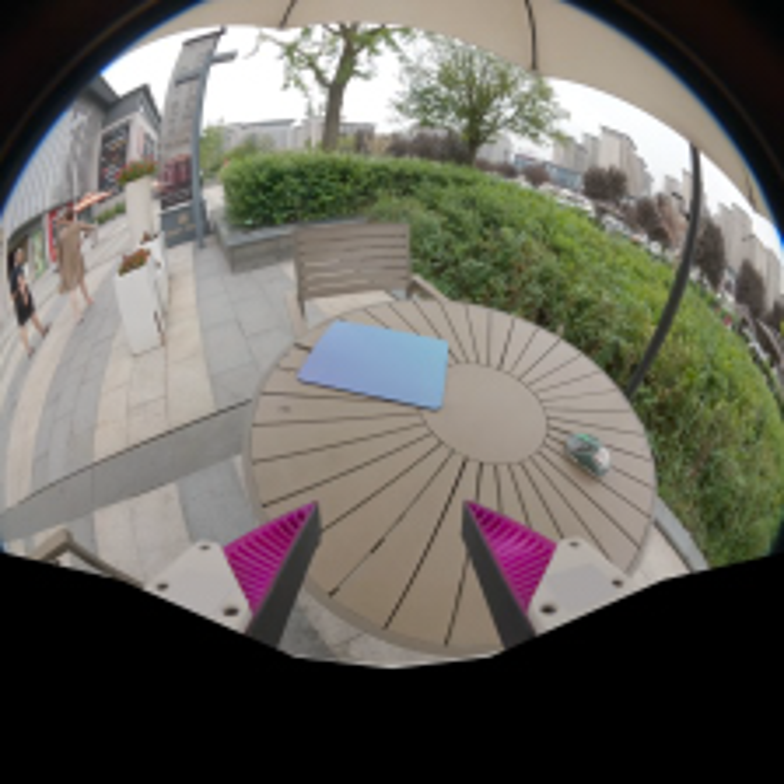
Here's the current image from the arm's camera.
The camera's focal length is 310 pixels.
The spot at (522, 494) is 0.0 inches above the work surface.
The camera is 14.5 inches above the work surface.
